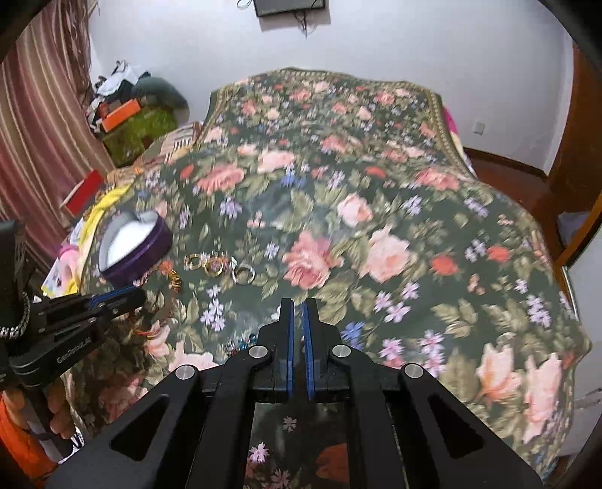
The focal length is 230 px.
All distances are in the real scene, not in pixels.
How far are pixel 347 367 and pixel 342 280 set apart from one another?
0.11 m

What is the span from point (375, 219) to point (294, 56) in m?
1.42

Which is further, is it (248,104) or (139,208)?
(248,104)

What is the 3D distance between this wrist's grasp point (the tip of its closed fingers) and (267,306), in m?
0.07

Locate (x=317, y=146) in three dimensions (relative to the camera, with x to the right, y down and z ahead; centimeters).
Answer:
(3.7, -15.7, 33.4)

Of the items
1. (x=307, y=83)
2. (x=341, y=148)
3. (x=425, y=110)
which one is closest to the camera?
(x=341, y=148)

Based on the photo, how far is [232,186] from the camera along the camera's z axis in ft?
0.84

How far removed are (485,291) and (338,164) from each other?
203mm

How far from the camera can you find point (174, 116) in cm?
143.7

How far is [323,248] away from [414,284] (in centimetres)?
9.5

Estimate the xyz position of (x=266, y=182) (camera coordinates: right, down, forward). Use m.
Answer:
(-0.029, -0.073, 0.248)

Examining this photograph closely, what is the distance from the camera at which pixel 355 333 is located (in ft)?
0.45

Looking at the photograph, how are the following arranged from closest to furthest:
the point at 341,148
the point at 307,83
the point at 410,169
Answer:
the point at 410,169 < the point at 341,148 < the point at 307,83

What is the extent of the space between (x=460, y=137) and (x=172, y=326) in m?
1.85

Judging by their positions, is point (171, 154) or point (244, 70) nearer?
point (171, 154)

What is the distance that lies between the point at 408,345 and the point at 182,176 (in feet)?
1.12

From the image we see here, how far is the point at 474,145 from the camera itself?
1.19 metres

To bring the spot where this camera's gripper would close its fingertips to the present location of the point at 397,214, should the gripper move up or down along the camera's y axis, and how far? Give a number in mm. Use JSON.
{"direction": "up", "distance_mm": 66}

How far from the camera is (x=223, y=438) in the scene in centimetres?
4.1

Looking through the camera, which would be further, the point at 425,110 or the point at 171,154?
the point at 171,154

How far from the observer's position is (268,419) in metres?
0.12

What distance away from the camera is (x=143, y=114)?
113.4cm

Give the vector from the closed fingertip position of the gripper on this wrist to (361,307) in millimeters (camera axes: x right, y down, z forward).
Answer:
(46, 4, 22)

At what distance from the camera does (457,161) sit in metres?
0.44

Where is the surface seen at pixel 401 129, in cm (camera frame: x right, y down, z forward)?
(29.2, -32.3, 52.0)

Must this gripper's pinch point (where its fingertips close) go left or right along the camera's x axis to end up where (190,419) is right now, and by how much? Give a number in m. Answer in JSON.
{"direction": "left", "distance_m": 0.032}

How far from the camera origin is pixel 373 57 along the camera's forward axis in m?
0.96
